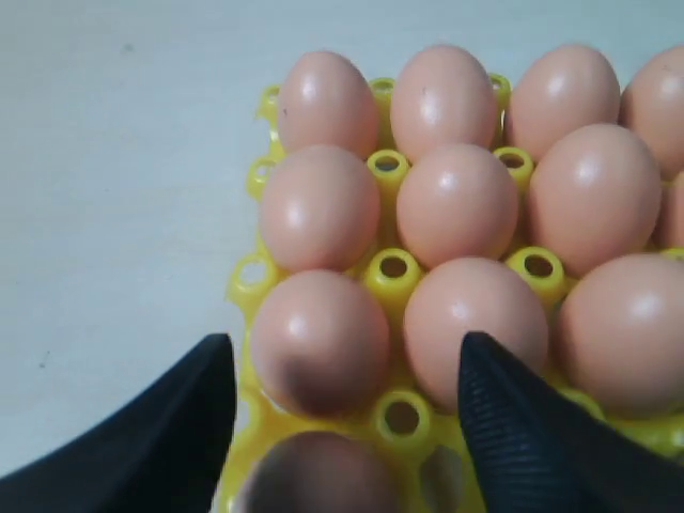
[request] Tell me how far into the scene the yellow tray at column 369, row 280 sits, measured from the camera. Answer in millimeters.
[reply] 177 mm or so.
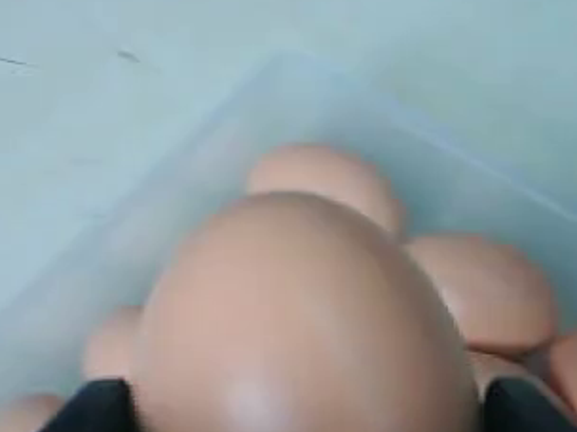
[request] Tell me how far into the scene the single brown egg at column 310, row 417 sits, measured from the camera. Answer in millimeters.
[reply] 100 mm or so.
